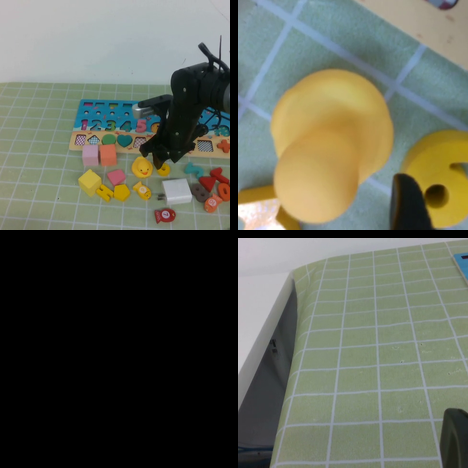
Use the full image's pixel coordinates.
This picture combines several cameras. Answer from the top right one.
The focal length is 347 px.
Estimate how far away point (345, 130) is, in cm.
12.3
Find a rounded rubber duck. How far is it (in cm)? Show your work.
Pixel: (329, 139)
Edge pixels: (328, 70), (337, 217)
Span in the image = √((337 - 328)² + (217 - 70)²) = 147 px
True span ≈ 5.3 cm
Depth = focal length · true span / span in the image = 347 · 5.3 / 147 = 12.5 cm
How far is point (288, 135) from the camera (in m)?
0.13
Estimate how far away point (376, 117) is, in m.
0.13
